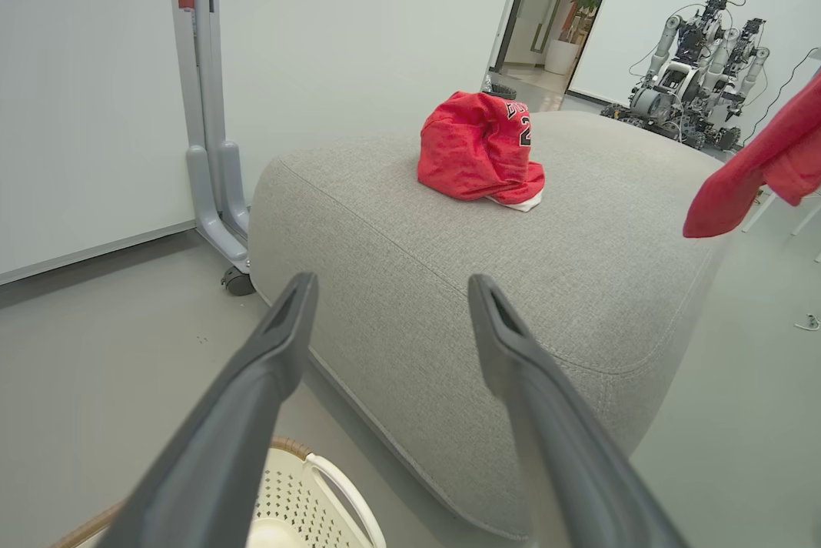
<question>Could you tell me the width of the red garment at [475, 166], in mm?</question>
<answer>Roughly 117 millimetres</answer>
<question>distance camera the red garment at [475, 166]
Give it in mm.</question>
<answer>Roughly 398 millimetres</answer>
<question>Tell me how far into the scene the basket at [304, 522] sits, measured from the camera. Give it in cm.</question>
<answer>Roughly 41.3 centimetres</answer>
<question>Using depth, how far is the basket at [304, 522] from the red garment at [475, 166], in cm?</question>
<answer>Roughly 43.3 centimetres</answer>
